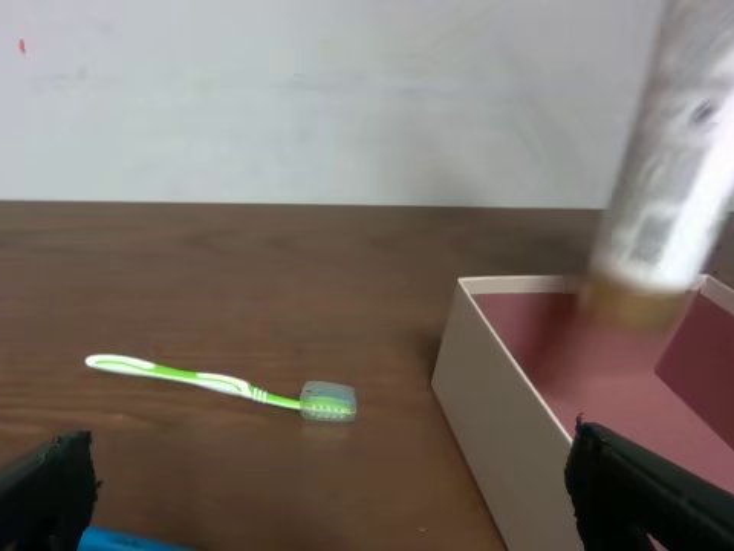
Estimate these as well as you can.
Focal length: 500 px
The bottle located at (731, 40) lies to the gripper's right.
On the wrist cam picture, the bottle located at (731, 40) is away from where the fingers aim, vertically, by seven centimetres up.
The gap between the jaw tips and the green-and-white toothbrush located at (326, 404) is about twenty-three centimetres.
